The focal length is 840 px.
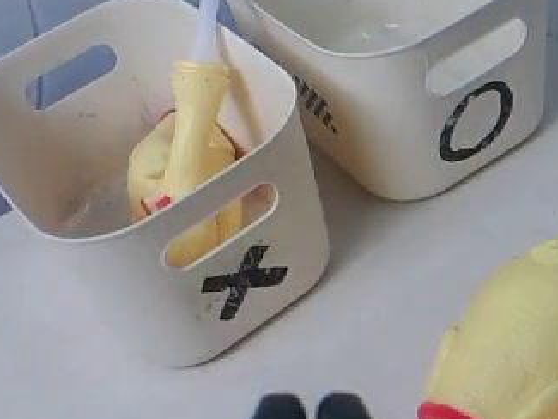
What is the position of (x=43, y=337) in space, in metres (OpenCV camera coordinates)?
(-0.172, 0.094, 0.626)

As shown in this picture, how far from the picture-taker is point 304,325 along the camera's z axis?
1.865ft

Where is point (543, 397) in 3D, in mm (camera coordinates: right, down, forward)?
(135, 96, 426)

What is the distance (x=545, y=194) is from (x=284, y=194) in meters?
0.204

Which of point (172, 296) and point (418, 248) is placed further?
point (418, 248)

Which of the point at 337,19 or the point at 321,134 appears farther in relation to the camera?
the point at 337,19

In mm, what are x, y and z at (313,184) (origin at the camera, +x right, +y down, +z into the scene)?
(22, -16, 546)

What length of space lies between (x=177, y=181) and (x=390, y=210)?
0.161m

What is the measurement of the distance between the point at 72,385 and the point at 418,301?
0.797 feet

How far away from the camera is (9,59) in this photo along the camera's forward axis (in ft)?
2.064

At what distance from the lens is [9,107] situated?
0.636 meters

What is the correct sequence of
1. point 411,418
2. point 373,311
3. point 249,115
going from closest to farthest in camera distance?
point 411,418 → point 373,311 → point 249,115

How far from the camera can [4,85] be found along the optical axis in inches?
24.87

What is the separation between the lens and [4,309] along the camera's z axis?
658 mm

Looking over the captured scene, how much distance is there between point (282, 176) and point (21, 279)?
0.922 ft

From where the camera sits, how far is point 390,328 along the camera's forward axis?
54.8 cm

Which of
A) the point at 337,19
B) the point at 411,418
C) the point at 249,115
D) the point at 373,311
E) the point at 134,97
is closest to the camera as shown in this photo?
the point at 411,418

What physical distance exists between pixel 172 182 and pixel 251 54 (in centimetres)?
10.2

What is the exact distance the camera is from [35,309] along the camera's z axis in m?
0.650

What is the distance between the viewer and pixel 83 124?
26.81 inches

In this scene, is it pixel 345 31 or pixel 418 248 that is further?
pixel 345 31

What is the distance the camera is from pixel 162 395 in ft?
1.831

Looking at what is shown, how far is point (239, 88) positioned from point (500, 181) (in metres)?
0.202
